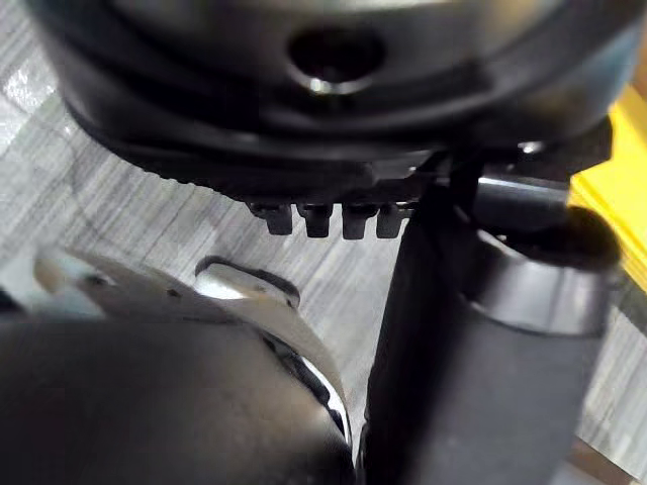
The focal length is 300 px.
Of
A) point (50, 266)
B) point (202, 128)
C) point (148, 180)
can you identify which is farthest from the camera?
point (148, 180)

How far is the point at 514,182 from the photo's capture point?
4.8 cm

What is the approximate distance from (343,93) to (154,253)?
0.59 m

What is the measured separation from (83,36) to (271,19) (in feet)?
0.08

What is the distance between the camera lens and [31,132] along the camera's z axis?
0.47 m

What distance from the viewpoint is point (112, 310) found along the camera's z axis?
0.258 ft

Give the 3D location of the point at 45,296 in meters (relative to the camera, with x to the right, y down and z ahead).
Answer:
(-0.072, 0.009, 0.074)

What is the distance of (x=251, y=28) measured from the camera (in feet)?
0.12

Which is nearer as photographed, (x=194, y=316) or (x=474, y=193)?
(x=474, y=193)

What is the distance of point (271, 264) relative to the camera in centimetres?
58.1

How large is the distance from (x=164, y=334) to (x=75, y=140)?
59.6 cm

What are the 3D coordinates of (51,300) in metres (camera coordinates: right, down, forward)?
(-0.069, 0.010, 0.073)

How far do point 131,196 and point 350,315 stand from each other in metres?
0.46

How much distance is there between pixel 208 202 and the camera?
538mm

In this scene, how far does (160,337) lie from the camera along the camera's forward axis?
2.84 inches

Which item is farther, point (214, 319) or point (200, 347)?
point (214, 319)

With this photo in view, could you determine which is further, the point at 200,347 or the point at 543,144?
the point at 200,347

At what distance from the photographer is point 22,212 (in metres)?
0.49

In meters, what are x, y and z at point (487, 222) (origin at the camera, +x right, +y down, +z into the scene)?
(0.025, -0.006, 0.051)

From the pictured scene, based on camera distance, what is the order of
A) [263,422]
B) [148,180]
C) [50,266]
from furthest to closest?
[148,180] → [50,266] → [263,422]

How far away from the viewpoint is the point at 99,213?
0.51 meters

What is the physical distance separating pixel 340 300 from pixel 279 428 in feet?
1.81
